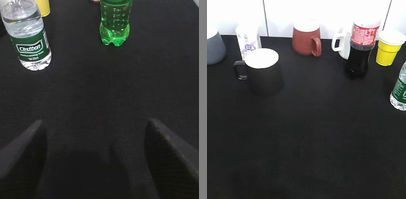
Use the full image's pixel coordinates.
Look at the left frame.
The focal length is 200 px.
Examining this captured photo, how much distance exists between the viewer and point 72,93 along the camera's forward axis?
1.053 ft

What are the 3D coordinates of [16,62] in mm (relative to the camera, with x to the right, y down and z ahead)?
(-147, -65, 362)

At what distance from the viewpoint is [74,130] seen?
28.4 cm

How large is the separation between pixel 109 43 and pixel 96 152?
223 mm

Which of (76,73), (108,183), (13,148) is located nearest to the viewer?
(13,148)

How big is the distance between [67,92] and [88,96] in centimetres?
3.5

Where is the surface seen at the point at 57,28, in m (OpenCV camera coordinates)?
(-0.088, -0.149, 0.424)

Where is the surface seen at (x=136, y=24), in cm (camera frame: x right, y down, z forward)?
(7.8, -16.1, 43.1)

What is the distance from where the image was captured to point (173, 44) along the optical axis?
1.284ft

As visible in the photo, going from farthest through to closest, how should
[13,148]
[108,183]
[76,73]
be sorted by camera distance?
[76,73] > [108,183] > [13,148]

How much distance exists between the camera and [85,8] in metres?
0.47

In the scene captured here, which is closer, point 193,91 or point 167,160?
point 167,160

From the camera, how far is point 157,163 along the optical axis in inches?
4.05

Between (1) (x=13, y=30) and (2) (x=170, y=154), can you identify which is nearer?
(2) (x=170, y=154)

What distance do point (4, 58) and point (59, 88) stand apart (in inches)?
4.98

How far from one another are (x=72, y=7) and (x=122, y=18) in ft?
0.59

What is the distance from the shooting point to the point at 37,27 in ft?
1.00

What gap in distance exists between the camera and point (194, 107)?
306 mm

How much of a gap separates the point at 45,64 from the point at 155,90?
0.19m

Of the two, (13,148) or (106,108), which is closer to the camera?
(13,148)

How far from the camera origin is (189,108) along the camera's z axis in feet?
1.00

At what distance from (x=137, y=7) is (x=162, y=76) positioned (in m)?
0.22

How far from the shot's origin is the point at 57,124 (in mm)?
289
